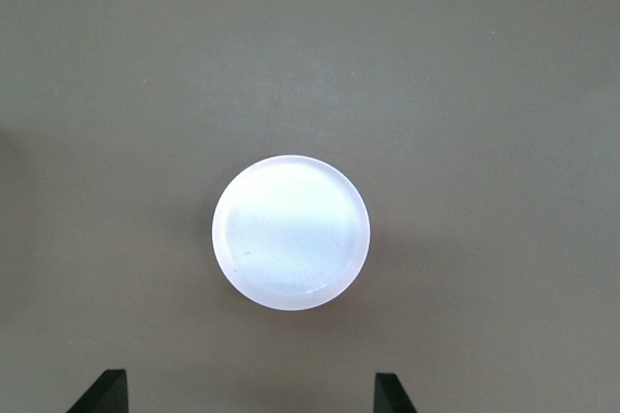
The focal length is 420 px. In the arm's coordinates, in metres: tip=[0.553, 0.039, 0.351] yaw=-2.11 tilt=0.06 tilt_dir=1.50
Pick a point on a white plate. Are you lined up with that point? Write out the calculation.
White plate: pixel (290, 225)
Going straight down, the gripper lands at: (286, 237)
Offset right in the picture ~ 0.006 m
Offset up in the picture ~ 0.016 m
Picture right, in the arm's axes = (cos(yaw), sin(yaw)) = (cos(-2.11), sin(-2.11)) = (-0.513, -0.858)
Picture up, in the arm's axes = (-sin(yaw), cos(yaw)) = (0.858, -0.513)
Move = offset right * picture right + offset up * picture up = 0.006 * (-0.513, -0.858) + 0.016 * (0.858, -0.513) = (0.011, -0.013) m
Target = tip + move = (0.553, 0.039) + (0.011, -0.013) = (0.564, 0.026) m
Length of the move = sqrt(0.011**2 + (-0.013)**2) = 0.017 m
Lined up (within 0.02 m)? 0.017 < 0.02, so yes
